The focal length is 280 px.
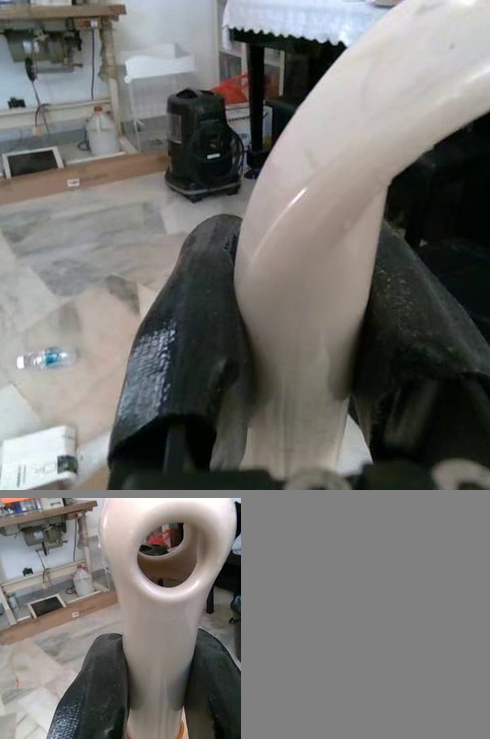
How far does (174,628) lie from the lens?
67 millimetres

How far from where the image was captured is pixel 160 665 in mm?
74

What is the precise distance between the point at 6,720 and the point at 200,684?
4.285ft

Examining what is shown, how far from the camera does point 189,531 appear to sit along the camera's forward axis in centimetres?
6.6

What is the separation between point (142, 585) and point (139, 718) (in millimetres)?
50

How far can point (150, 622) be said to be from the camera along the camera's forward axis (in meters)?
0.067

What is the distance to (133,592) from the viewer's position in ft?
0.209

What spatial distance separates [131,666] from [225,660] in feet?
0.086

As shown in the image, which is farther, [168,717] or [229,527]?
[168,717]

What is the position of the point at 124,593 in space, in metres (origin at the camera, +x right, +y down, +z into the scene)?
(0.001, -0.006, 0.066)

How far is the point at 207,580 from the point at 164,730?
2.18 inches

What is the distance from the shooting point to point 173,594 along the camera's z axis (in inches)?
2.44

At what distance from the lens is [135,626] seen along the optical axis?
0.229 feet

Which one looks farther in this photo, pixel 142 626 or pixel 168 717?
pixel 168 717

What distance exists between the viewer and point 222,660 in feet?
0.239

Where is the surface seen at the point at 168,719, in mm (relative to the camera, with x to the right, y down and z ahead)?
(16, 34, 90)

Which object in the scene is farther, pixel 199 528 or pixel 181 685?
pixel 181 685

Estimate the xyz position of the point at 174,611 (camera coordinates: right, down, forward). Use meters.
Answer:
(0.013, -0.001, 0.064)

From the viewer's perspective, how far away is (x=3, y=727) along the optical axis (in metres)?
1.167

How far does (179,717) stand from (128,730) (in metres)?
0.019

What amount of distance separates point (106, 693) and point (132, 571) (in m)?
0.029
